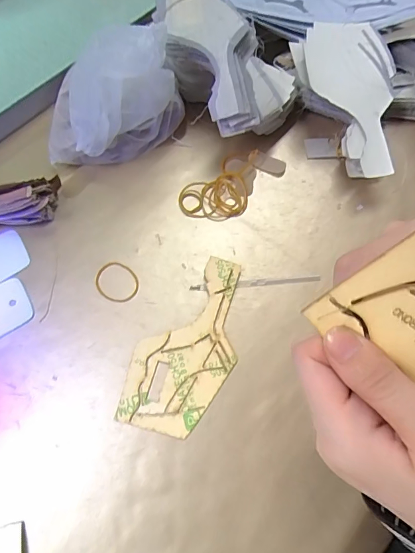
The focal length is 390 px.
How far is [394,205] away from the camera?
1.368ft

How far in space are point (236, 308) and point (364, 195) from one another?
0.193 metres

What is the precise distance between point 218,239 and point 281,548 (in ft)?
0.887

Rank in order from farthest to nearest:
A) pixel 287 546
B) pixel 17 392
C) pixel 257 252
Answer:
pixel 257 252, pixel 17 392, pixel 287 546

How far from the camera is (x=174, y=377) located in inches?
13.56

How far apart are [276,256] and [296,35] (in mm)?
277

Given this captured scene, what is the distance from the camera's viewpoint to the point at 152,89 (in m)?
0.391

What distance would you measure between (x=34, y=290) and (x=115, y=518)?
21.3 cm

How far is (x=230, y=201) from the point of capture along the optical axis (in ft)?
1.367

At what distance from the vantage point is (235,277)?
0.376m

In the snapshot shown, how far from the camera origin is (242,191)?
420 millimetres

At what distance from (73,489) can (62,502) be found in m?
0.012

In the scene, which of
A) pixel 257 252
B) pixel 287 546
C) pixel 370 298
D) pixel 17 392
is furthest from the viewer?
pixel 257 252

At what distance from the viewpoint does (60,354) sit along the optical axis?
35.4 centimetres

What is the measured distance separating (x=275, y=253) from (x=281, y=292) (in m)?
0.042

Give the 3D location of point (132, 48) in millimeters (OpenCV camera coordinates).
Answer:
(-60, -184, 313)

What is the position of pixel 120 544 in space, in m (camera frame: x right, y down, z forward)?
(-0.066, 0.205, 0.298)

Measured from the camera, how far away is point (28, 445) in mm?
326

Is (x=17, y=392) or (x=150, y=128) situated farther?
(x=150, y=128)

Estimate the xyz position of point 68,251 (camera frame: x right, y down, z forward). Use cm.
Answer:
(-14.2, -2.5, 39.6)

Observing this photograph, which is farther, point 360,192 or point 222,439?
point 360,192

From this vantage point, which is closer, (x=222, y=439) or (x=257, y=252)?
(x=222, y=439)

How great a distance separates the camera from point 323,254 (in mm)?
392
